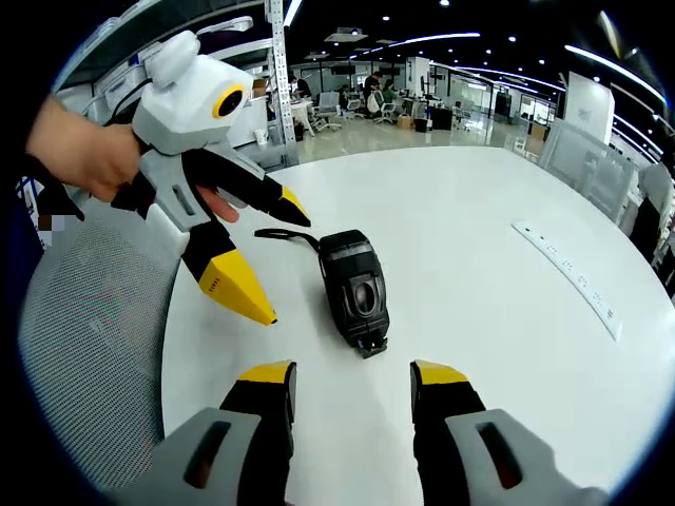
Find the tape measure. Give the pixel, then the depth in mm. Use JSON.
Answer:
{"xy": [354, 285], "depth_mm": 174}

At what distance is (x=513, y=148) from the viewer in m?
3.291

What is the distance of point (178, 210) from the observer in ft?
0.296

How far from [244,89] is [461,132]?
5.623 m

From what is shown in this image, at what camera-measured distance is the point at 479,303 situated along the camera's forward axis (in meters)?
0.221

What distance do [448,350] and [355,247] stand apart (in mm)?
134

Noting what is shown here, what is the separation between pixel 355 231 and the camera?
197mm

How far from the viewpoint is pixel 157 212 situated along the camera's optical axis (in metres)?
0.082

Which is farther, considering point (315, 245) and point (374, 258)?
point (315, 245)

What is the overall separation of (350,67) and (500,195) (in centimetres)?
649.3

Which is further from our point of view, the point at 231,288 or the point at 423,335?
the point at 423,335

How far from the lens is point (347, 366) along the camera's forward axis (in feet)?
0.614

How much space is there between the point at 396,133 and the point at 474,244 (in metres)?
4.457

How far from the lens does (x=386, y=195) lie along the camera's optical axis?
40.5 cm

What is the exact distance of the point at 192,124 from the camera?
0.301 ft

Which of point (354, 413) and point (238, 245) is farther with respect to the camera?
point (238, 245)

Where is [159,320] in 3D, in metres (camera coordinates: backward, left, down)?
(-0.235, 0.276, 0.092)

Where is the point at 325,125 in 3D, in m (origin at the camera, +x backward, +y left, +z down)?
(-4.287, 0.462, -2.907)
